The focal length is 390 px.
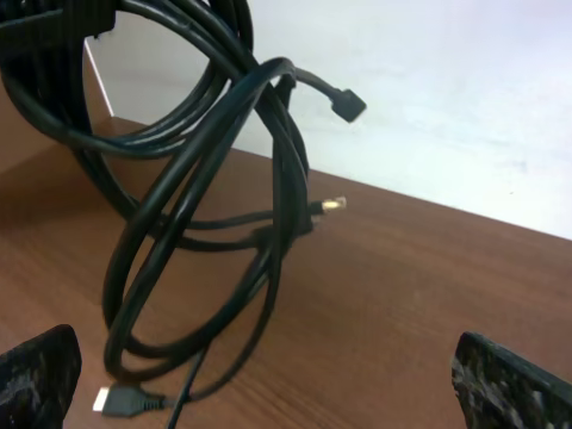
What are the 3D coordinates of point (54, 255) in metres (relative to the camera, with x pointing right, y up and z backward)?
(-0.377, -0.067, -0.611)

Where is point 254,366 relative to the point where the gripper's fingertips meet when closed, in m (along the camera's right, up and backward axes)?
(-0.032, -0.138, -0.343)

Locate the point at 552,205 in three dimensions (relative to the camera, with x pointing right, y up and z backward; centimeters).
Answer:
(36.1, 1.2, -53.7)

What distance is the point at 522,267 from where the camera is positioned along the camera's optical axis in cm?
52.0

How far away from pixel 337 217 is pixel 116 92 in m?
0.696

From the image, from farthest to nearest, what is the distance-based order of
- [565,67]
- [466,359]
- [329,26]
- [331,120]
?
[331,120]
[329,26]
[565,67]
[466,359]

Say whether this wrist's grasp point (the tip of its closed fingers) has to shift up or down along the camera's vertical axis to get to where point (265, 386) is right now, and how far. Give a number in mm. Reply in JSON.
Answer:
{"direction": "down", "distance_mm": 152}

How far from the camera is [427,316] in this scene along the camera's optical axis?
0.473 metres

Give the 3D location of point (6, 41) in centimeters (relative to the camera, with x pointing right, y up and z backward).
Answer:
(-8.2, 5.1, -10.9)

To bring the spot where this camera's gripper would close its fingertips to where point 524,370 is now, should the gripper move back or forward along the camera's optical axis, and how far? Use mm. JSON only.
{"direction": "back", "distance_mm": 21}

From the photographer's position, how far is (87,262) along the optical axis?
0.592 metres

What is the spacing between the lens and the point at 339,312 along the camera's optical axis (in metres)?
0.487

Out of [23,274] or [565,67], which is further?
[23,274]

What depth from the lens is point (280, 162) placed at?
16.7cm

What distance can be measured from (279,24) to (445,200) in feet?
1.259

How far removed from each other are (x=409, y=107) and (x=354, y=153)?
0.128 meters

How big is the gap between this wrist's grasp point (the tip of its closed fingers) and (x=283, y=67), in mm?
101

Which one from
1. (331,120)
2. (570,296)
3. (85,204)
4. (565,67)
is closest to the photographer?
(565,67)

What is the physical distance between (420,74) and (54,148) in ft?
2.758

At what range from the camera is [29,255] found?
61.6cm

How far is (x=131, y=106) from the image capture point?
969mm

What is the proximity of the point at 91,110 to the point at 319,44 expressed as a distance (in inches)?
27.10

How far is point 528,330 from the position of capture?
0.448 metres

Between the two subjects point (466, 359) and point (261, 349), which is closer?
point (466, 359)

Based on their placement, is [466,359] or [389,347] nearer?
[466,359]

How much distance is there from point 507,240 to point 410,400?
292 millimetres

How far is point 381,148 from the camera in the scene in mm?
635
